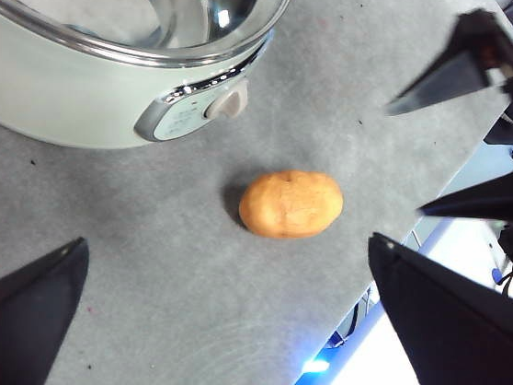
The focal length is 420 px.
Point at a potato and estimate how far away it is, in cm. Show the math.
Pixel: (291, 204)
Edge pixels: (290, 169), (290, 238)
Span in pixels = 238 - 169 = 69 px
Actual span ≈ 6.0 cm
Distance = focal length · actual span / span in pixels = 420 · 6.0 / 69 = 36.5 cm
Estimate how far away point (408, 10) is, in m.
0.62
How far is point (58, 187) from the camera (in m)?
0.31
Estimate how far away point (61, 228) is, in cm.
29.8
